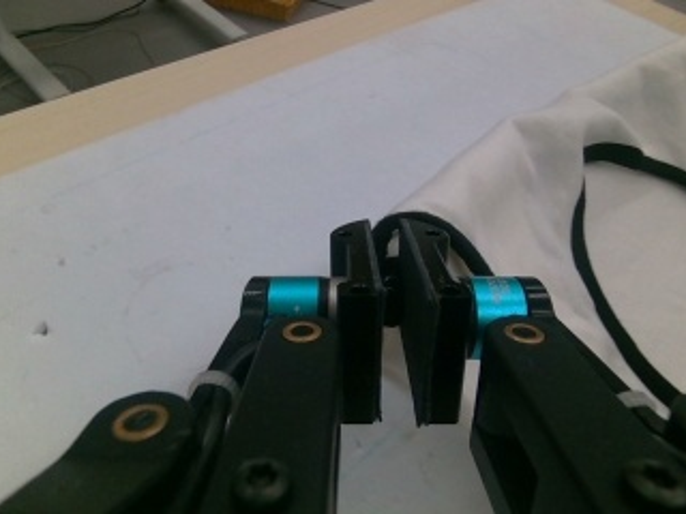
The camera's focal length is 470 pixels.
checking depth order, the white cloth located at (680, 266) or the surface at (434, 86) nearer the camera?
The white cloth located at (680, 266).
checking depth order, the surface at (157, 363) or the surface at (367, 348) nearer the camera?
The surface at (367, 348).
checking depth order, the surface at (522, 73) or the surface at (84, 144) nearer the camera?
The surface at (84, 144).
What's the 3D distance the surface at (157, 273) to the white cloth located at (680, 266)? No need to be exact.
10 inches.
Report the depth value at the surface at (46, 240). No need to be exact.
8 inches.
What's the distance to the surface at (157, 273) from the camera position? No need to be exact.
8 inches.
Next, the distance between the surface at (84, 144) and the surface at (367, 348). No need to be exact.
9 inches.
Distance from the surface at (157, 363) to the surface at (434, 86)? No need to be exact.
10 inches.
